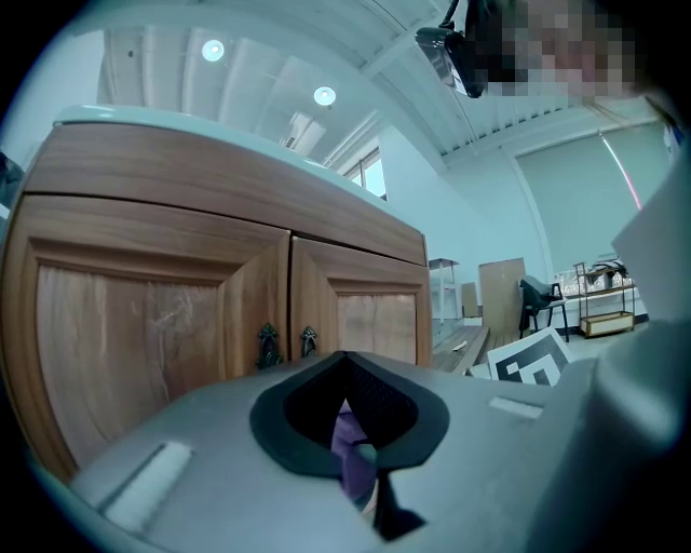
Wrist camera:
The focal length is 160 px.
Query: How much distance separates the camera from point x=290, y=240? In cm, please. Return JSON.
Result: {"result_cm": 13.7}
Query: For this photo, is point x=305, y=336 or point x=468, y=185 closer to the camera? Return JSON.
Result: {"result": "point x=305, y=336"}
Query: what is distance between point x=290, y=240 and point x=289, y=140
In cm, please. Return JSON.
Result: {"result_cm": 573.0}
Query: What's the distance to point x=289, y=140 from the camera position? In cm, please. Return JSON.
Result: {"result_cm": 398.2}
